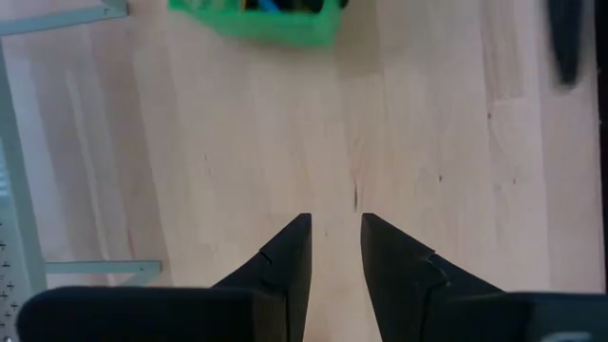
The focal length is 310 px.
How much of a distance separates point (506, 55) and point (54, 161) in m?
0.534

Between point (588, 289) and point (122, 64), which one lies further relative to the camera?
point (122, 64)

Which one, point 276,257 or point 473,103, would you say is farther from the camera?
point 473,103

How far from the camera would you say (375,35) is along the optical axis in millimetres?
308

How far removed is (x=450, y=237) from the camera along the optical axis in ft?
1.051

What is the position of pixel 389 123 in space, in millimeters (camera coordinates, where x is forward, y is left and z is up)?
(317, -86, 51)

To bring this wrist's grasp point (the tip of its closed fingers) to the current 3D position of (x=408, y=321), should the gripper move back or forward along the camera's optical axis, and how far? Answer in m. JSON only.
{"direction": "back", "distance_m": 0.043}

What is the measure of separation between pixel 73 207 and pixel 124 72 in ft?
0.618

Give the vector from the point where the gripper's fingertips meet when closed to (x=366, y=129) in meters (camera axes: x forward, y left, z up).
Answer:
(0.212, -0.052, 0.065)

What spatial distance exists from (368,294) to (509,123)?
9.07 inches

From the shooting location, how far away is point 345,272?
0.344 meters

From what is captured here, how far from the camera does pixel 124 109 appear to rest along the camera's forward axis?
1.199 feet

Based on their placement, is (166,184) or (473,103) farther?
(166,184)

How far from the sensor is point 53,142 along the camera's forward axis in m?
0.388

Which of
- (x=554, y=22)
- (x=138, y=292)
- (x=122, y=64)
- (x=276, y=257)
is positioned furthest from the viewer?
(x=122, y=64)

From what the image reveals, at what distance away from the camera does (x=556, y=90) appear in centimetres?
28.8

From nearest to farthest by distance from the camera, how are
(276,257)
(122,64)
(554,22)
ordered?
(276,257) < (554,22) < (122,64)

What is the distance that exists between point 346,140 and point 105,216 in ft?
1.038

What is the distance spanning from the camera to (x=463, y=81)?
300mm

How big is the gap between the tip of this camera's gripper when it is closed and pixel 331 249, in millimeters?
243

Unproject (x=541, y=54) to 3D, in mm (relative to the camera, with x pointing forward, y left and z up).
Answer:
(286, -220, 112)

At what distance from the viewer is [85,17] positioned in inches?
14.13

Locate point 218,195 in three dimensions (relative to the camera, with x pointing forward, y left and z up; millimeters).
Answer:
(358, 102, -25)

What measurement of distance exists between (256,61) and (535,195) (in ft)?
1.038

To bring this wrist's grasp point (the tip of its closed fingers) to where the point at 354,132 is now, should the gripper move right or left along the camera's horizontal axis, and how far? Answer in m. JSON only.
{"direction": "right", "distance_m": 0.040}

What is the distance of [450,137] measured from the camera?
0.308 m

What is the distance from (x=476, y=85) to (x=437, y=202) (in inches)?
4.79
